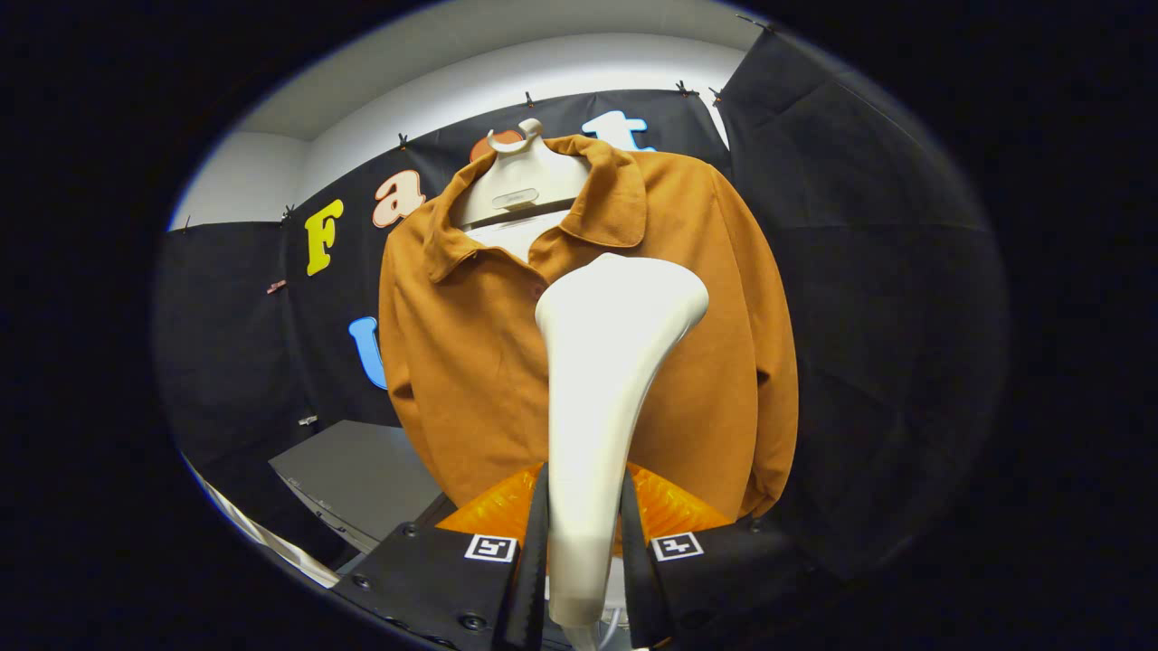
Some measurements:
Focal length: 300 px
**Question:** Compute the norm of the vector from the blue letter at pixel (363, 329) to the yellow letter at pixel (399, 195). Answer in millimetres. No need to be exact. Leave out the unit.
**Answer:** 563

